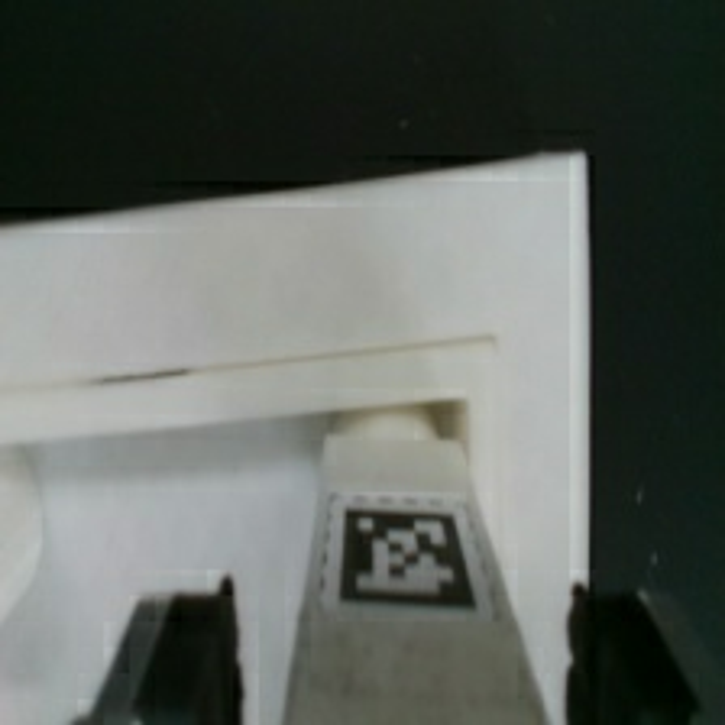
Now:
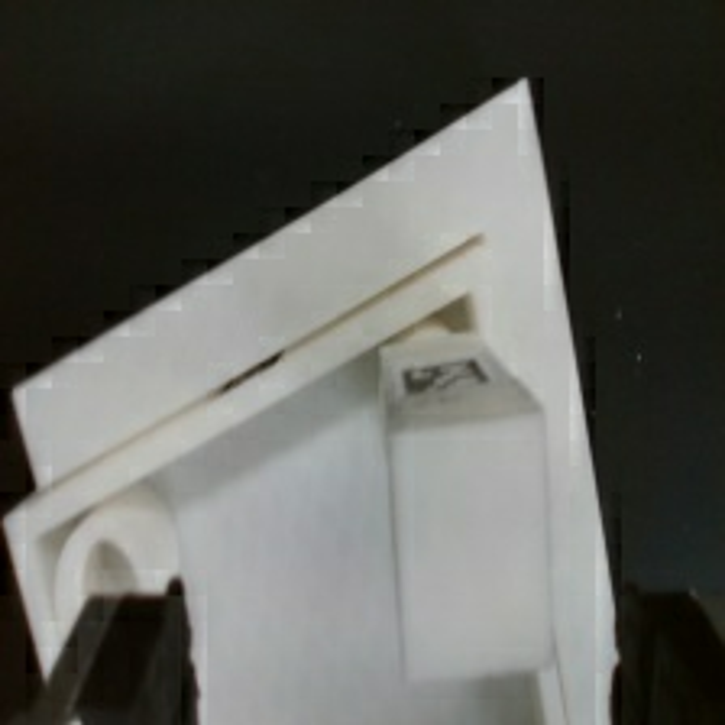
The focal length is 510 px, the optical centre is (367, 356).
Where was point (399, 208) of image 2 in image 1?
[386, 249]
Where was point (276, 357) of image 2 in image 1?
[185, 371]
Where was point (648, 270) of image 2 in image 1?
[687, 455]
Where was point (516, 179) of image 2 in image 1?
[550, 284]
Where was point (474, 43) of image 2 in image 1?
[518, 63]
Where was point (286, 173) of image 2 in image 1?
[245, 115]
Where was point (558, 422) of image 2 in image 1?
[553, 624]
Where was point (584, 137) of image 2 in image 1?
[637, 254]
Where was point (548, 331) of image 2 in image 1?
[560, 504]
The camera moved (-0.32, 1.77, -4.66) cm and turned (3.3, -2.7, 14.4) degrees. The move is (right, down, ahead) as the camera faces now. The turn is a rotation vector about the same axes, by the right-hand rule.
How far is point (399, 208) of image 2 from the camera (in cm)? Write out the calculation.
Match in image 1: (386, 249)
Lens distortion: small, but non-square pixels can throw off triangulation
Estimated depth: about 15.7 cm
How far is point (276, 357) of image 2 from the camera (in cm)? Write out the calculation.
Match in image 1: (185, 371)
Lens distortion: small
Corrected for the turn = (185, 371) rotated by (-3.3, 2.7, -14.4) degrees = (223, 441)
Disparity in y = 441 - 357 = 84 px
Pixels from centre = 441 - 356 = 85 px
Depth = (focal length * move down - pixels from centre * move ahead) / disparity = (510 * 1.77 - 85 * (-4.66)) / 84 = (902.7 - (-396.1)) / 84 = 1298.8 / 84 = 15.5 cm
